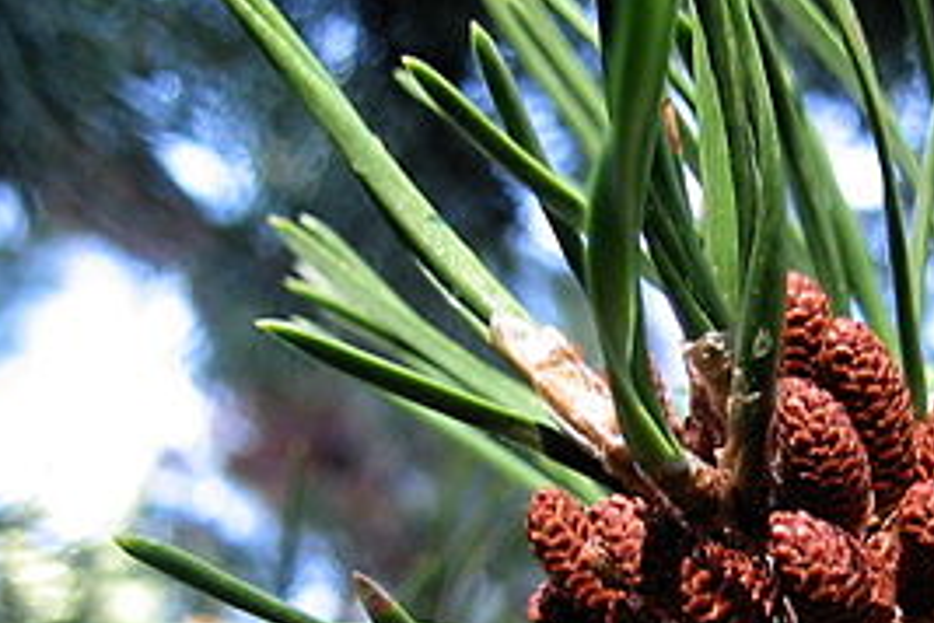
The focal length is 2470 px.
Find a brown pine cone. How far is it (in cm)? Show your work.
Position in the image: (872, 404)
Endpoints: (844, 320), (904, 491)
Size in the image = sqrt((904 - 844)^2 + (491 - 320)^2) = 181 px
Real size: about 1.5 cm
Distance = focal length * real size / size in the image = 2470 * 1.5 / 181 = 20.5 cm
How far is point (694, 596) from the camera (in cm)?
19.3
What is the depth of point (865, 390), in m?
0.203
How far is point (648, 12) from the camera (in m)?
0.139
